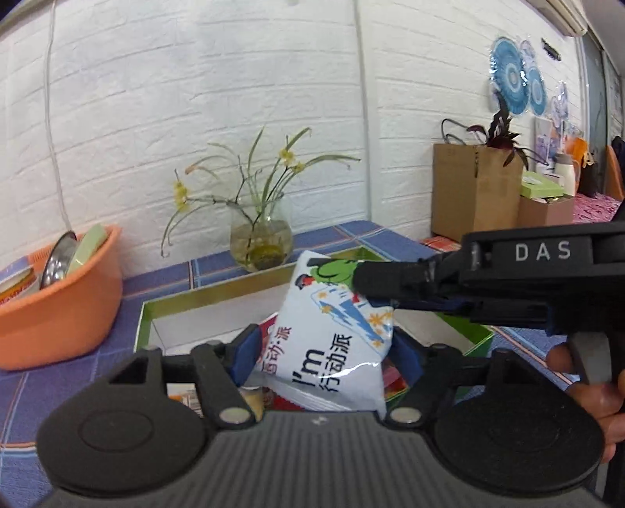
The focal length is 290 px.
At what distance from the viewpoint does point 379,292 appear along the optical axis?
0.139 meters

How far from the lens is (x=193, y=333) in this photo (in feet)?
1.024

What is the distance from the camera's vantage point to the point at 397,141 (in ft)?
2.139

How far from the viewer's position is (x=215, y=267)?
512 mm

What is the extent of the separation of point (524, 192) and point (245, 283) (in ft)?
2.700

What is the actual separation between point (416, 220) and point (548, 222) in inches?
16.72

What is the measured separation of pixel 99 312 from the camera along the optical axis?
0.303 meters

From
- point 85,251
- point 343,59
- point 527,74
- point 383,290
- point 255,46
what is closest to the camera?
point 383,290

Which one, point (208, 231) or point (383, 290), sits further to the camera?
point (208, 231)

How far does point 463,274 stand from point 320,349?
0.075 metres

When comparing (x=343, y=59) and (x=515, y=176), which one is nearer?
(x=343, y=59)

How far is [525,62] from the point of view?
0.747 meters

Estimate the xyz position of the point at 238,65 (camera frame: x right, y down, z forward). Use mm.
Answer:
(-159, -370, 445)

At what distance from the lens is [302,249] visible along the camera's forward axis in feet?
1.823

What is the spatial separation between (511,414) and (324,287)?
0.371ft

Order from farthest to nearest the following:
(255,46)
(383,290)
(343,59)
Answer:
1. (343,59)
2. (255,46)
3. (383,290)

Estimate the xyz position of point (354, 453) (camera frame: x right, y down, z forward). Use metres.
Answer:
(0.006, 0.037, 0.047)

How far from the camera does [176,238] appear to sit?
523 mm

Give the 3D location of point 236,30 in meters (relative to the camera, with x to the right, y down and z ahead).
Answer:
(-0.164, -0.441, 0.410)

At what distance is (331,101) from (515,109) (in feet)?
2.547

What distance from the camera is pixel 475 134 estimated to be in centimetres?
74.7

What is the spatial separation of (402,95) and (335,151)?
0.234 metres

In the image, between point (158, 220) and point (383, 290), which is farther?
point (158, 220)
